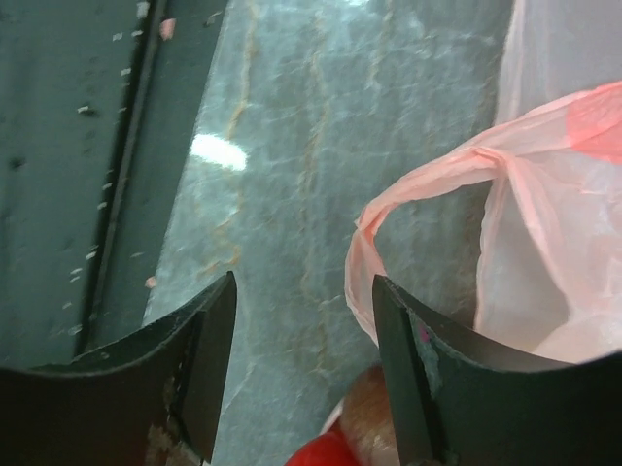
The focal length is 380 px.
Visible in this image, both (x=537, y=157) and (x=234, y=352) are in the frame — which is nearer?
(x=537, y=157)

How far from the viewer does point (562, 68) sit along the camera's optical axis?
0.610 feet

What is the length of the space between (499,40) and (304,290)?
16.6 cm

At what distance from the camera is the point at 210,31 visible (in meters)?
0.183

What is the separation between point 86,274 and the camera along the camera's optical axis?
8.83 inches

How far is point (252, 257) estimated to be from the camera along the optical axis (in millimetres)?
221

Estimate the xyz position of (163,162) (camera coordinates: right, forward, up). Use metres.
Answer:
(-0.078, 0.204, 0.038)

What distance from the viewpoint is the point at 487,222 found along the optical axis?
21.5cm

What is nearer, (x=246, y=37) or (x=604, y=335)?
(x=246, y=37)

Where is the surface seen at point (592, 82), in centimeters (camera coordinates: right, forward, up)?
(14.2, 18.8, 7.6)

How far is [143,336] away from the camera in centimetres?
8.9

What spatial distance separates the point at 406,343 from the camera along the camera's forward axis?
9.8 centimetres

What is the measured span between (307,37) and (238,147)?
6.3 cm

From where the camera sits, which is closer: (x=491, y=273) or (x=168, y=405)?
(x=168, y=405)

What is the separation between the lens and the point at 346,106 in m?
0.191

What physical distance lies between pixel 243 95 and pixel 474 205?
0.452 feet

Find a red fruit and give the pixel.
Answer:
(330, 452)

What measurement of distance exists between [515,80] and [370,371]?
166 millimetres
